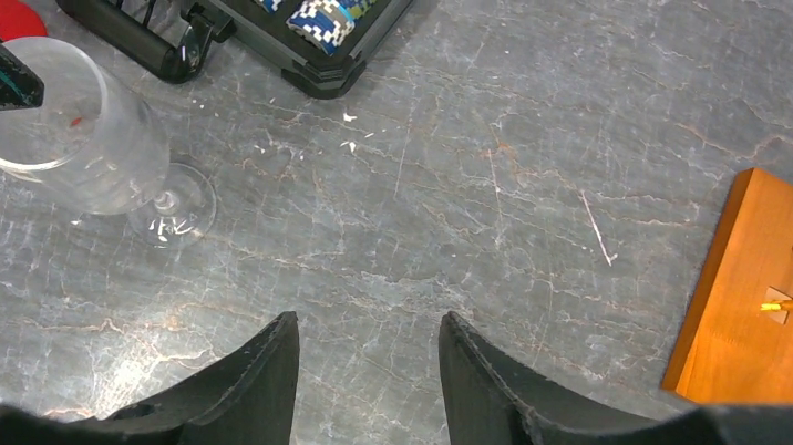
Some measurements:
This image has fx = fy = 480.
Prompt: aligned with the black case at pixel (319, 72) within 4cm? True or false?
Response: false

